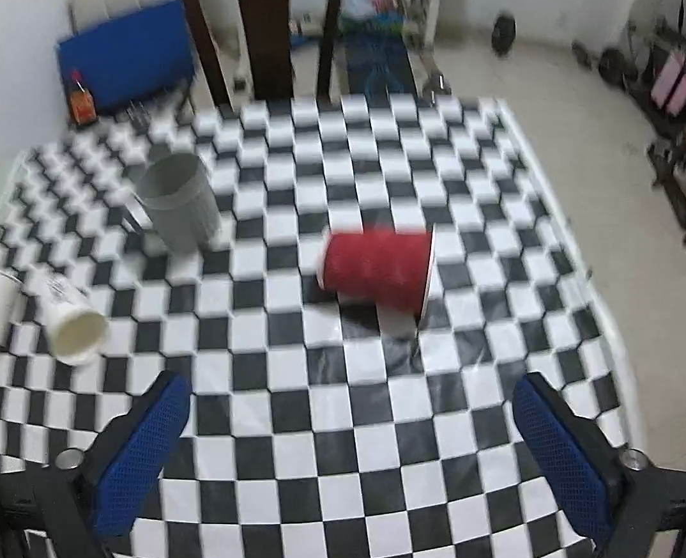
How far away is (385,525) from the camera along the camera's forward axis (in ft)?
1.017

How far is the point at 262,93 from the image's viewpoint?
99.5cm

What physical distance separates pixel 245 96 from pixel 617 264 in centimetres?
181.5

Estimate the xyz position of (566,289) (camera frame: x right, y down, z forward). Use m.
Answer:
(0.275, 0.016, 0.431)

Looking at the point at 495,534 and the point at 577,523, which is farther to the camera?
the point at 495,534

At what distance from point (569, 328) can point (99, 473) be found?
0.468 meters

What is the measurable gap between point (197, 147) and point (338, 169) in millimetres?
212

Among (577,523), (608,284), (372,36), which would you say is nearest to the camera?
(577,523)

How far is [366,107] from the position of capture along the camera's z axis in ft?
1.883

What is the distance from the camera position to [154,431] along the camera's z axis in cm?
9.1

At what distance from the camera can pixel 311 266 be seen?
43.7 centimetres

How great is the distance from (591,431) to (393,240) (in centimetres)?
30.1

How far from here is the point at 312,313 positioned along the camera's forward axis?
0.411m

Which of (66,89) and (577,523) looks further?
(66,89)

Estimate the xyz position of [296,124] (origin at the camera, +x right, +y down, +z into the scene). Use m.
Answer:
(-0.069, -0.227, 0.548)

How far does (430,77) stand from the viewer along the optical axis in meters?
1.676

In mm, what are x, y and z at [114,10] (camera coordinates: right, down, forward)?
(-746, -851, 888)

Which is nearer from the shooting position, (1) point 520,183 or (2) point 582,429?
(2) point 582,429

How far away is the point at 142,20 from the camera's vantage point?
887 millimetres

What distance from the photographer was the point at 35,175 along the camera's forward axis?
0.505 m

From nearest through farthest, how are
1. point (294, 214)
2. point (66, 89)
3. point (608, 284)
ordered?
point (294, 214) < point (66, 89) < point (608, 284)

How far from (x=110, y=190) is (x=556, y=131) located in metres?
1.946

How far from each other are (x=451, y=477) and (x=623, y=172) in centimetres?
194.0
